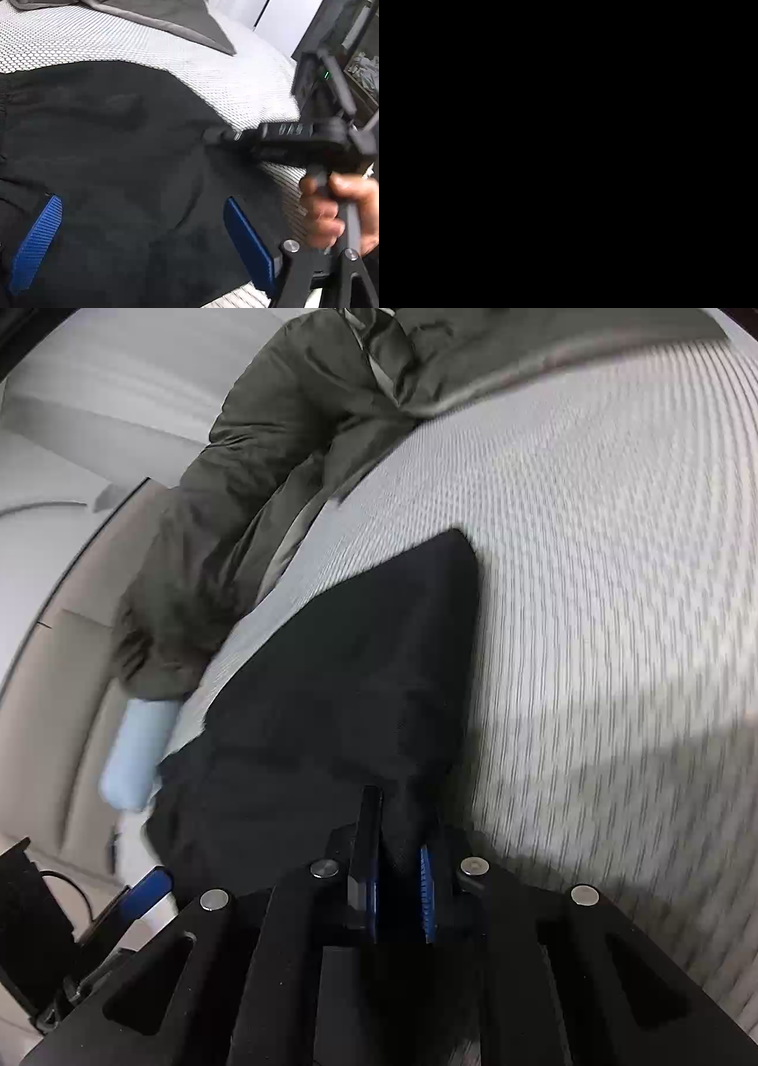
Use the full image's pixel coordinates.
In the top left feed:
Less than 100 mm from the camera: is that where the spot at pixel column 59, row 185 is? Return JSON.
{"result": false}
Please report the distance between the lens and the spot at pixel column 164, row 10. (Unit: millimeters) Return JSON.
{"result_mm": 659}
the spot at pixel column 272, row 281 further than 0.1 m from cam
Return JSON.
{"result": false}
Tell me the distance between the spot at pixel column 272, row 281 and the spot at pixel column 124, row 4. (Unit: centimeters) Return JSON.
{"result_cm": 70.1}
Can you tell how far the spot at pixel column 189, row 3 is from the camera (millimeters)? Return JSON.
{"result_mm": 775}
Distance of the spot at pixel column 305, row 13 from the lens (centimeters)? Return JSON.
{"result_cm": 155.7}
